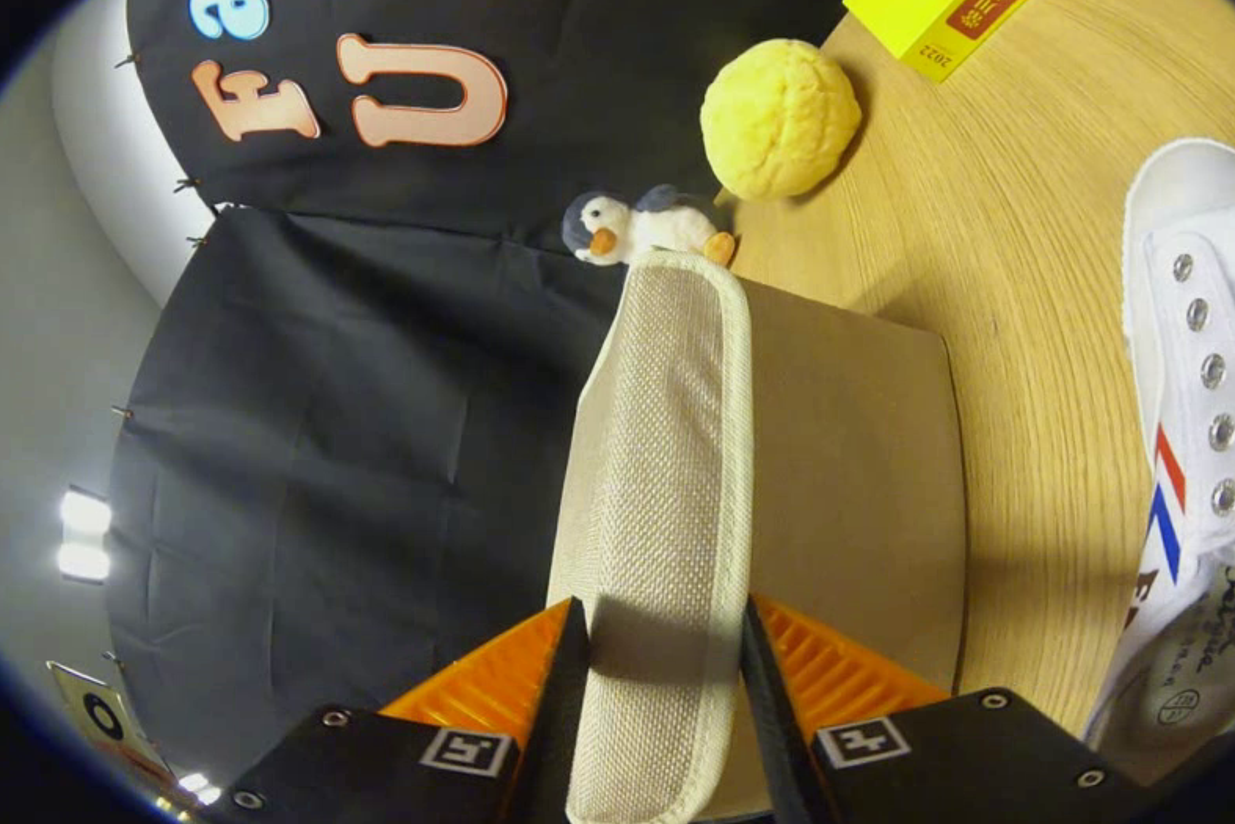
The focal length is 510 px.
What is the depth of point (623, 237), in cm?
60.4
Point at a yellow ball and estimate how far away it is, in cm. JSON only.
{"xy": [780, 110], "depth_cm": 33.2}
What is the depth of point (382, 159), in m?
0.817
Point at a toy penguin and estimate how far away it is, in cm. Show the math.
Location: (612, 228)
Edge pixels: (562, 224), (714, 226)
Size in pixels = sqrt((714 - 562)^2 + (226 - 224)^2) = 152 px
True size ≈ 18.6 cm
Distance = focal length * true size / size in pixels = 510 * 18.6 / 152 = 62.4 cm
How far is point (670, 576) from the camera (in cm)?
13.5
